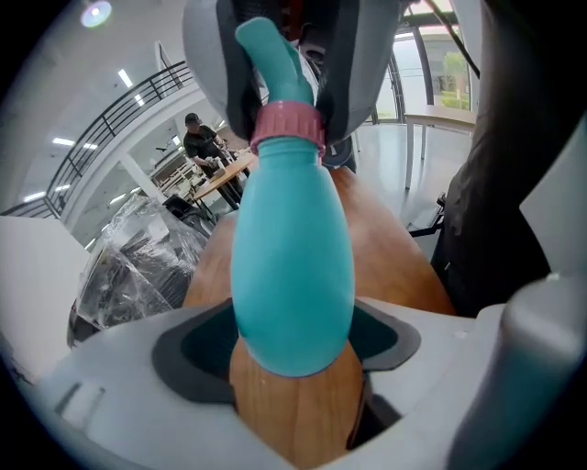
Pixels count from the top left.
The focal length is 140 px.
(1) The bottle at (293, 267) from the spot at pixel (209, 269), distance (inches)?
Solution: 16.9 inches.
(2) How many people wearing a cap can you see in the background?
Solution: I can see one person wearing a cap.
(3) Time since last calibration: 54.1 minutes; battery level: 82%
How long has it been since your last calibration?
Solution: 54.1 minutes
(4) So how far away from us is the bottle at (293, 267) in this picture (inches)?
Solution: 2.0 inches.
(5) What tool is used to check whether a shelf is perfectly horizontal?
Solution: A spirit level
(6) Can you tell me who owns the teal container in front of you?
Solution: I can't tell who owns it from the photo.
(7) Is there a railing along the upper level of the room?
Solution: Yes, a dark railing runs along the upper level.
